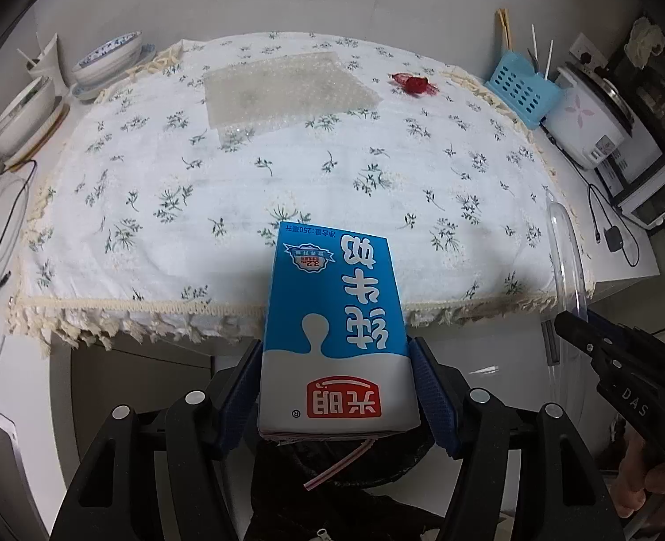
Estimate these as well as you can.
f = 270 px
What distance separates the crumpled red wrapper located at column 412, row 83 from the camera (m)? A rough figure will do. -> ~0.35m
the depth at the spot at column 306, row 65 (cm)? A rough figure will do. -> ~35cm
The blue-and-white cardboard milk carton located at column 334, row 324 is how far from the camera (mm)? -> ~114mm
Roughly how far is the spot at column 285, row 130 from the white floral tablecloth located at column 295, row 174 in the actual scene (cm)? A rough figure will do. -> ~7cm
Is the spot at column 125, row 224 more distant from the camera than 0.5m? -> no
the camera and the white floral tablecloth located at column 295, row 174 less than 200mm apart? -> no
